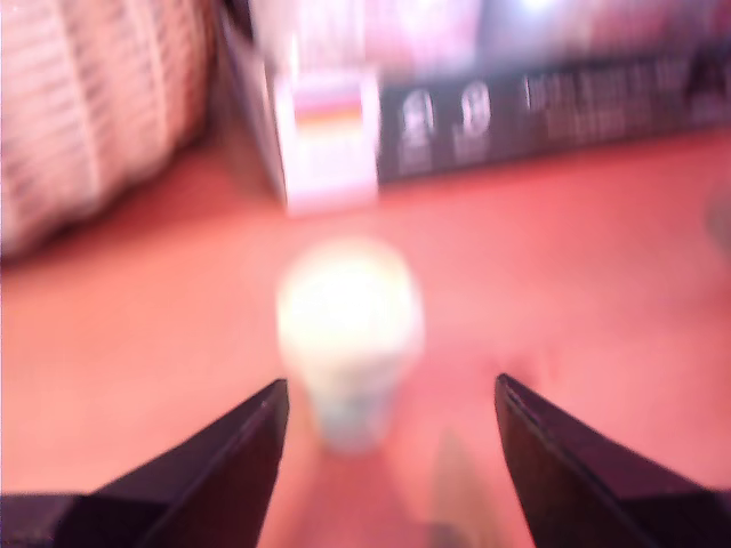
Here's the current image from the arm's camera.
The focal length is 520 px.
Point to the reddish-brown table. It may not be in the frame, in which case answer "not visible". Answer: (x=605, y=262)
